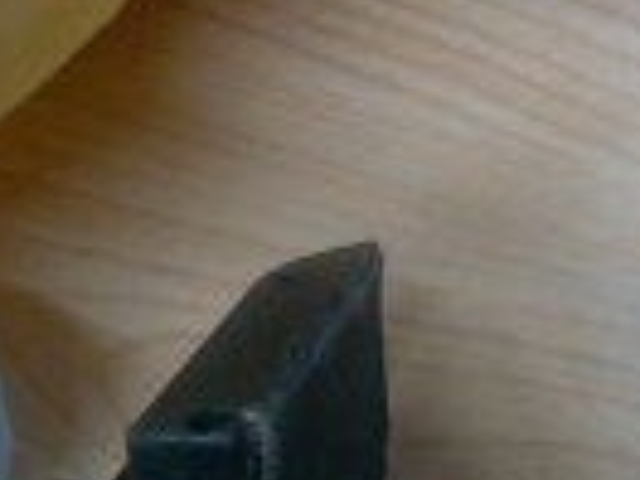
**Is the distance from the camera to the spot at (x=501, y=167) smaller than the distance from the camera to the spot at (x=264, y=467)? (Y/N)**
N.

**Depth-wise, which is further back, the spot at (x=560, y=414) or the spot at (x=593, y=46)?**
The spot at (x=593, y=46).

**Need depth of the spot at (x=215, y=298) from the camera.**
About 5 in.

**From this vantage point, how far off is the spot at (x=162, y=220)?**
About 5 in.

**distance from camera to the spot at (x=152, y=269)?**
About 5 in.

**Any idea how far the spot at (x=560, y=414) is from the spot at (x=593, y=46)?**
About 2 in.

